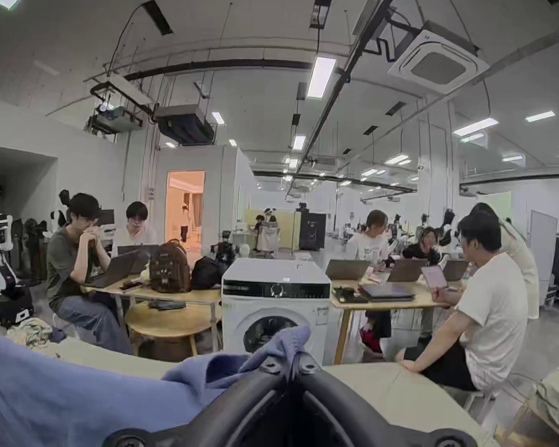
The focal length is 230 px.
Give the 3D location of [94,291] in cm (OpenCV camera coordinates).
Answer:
(-133.4, 43.2, 123.7)

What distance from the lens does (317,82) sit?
3267 millimetres

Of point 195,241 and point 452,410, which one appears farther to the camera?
point 195,241

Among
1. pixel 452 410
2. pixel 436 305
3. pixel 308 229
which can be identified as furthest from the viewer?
pixel 308 229

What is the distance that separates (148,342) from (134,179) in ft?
15.79

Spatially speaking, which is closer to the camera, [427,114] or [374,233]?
[374,233]

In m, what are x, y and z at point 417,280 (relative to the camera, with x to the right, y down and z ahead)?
(1.100, 0.430, 1.572)

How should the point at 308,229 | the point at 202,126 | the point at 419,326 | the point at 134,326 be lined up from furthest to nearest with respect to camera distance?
the point at 308,229, the point at 202,126, the point at 419,326, the point at 134,326

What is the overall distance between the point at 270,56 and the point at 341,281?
384.8 centimetres

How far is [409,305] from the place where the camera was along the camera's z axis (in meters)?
1.09

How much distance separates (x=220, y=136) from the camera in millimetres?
6881

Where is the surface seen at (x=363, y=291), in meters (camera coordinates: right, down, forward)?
(0.489, 0.385, 1.228)

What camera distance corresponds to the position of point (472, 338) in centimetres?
67.9

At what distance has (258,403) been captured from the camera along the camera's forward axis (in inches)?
2.46

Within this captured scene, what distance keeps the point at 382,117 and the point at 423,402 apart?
8.23 meters

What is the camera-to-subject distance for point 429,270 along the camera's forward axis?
4.711 ft

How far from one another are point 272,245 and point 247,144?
383.8cm

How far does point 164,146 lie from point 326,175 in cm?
532.8

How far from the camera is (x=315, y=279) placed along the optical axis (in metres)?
1.19

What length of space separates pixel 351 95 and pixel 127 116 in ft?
19.33

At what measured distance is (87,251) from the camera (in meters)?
1.12

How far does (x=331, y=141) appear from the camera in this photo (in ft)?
26.16

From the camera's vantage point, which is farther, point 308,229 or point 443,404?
point 308,229
